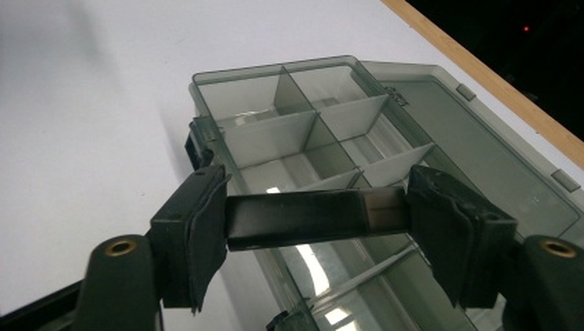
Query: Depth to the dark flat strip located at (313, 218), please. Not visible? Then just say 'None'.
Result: approx. 8.4cm
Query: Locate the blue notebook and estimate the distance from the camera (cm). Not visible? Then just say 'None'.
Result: None
